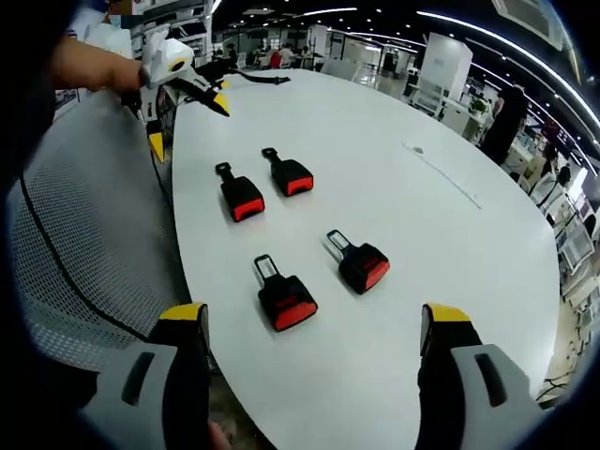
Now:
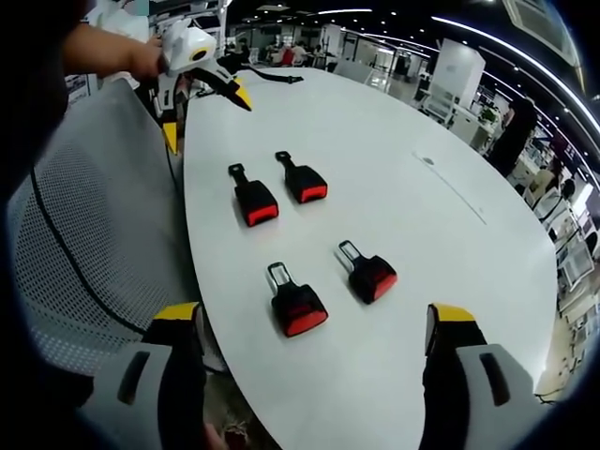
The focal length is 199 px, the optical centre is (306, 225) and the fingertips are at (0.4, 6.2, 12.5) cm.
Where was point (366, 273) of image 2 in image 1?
[355, 262]
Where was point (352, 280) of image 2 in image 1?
[342, 270]
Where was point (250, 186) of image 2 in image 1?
[236, 182]
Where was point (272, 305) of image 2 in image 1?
[259, 298]
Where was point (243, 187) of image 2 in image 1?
[229, 183]
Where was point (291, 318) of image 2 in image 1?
[279, 311]
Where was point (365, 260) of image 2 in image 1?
[354, 248]
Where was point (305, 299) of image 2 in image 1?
[292, 291]
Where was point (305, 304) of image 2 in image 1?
[293, 296]
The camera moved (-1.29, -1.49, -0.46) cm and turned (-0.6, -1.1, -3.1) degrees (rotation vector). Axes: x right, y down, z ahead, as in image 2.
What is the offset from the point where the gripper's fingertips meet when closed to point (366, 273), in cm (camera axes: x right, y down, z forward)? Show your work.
Same point in image 1: (355, 262)
Lens distortion: too large to triangulate
Estimated depth ≈ 23.4 cm
Right of the camera ≈ 7.4 cm
Down from the camera ≈ 5.9 cm
From the fingertips = (right, down, depth) - fingertips = (7.4, 5.9, 23.4) - (0.4, 6.2, 12.5) = (7.0, -0.3, 10.9) cm
Between the fingers? no
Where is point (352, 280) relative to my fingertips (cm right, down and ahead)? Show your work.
Same point in image 1: (342, 270)
Lens distortion: too large to triangulate
Estimated depth ≈ 23.8 cm
Right of the camera ≈ 5.8 cm
Down from the camera ≈ 6.9 cm
From the fingertips = (right, down, depth) - fingertips = (5.8, 6.9, 23.8) - (0.4, 6.2, 12.5) = (5.4, 0.7, 11.3) cm
Between the fingers? no
